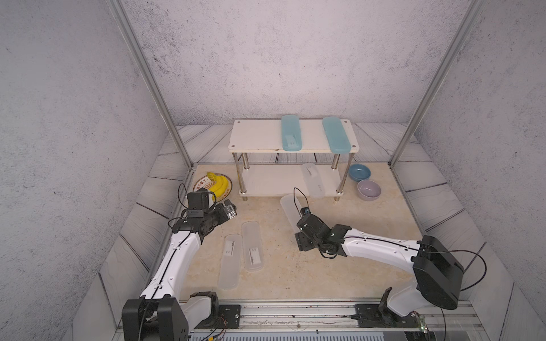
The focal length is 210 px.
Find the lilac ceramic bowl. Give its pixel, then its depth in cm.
(368, 189), 108.1 cm
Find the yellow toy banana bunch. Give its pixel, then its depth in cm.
(219, 185), 106.5 cm
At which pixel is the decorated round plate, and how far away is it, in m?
(204, 182), 1.145 m
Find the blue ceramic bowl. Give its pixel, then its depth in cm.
(358, 172), 116.9 cm
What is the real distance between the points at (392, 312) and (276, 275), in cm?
40.5
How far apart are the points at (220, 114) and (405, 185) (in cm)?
104.6
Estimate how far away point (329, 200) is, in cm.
107.2
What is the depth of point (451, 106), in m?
0.851
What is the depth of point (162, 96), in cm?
95.8
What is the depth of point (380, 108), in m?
1.020
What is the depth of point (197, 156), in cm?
124.5
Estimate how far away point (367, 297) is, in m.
0.792
